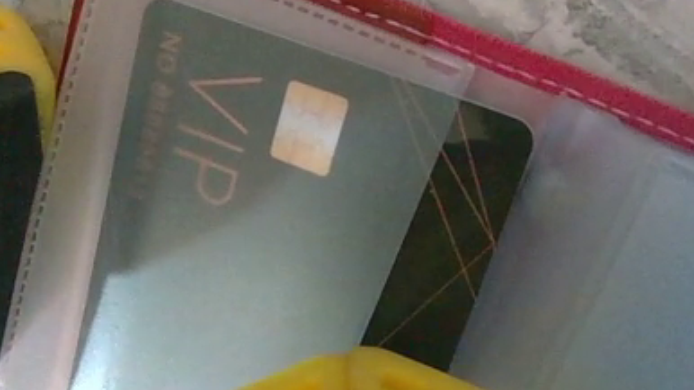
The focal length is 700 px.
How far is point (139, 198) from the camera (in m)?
0.11
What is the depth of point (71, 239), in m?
0.12
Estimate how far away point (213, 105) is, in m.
0.11
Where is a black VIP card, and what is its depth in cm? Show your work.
Location: (279, 166)
Edges: (115, 162), (479, 283)
Size in the image = √((479 − 115)² + (283 − 162)²) = 384 px
Actual size ≈ 6.0 cm
Depth = focal length × actual size / size in the image = 700 × 6.0 / 384 = 10.9 cm
